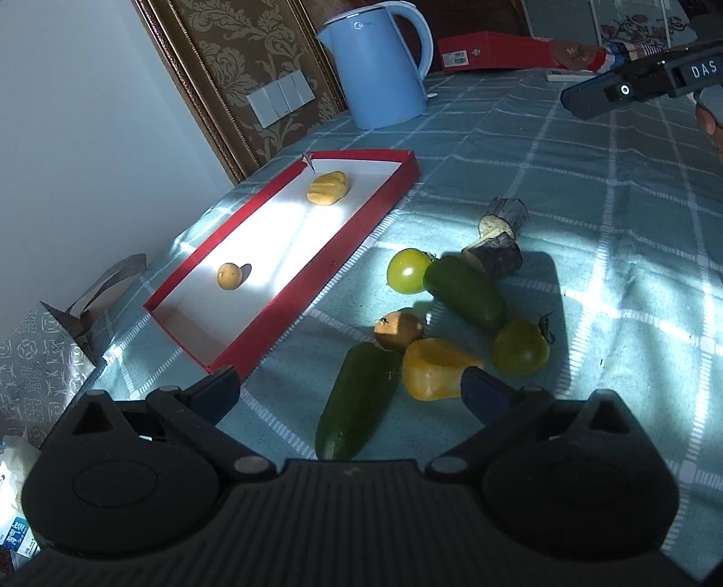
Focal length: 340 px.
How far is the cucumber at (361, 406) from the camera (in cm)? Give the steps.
Physical size ≈ 3.3 cm
Opposite edges: (330, 394), (383, 415)
Size in pixels = √((383 - 330)² + (415 - 394)²) = 57 px
Distance from the camera = focal length · physical size / size in pixels = 340 · 3.3 / 57 = 19.7 cm
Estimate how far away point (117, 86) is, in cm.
47.4
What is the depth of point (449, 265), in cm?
21.9
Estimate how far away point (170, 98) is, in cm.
55.8
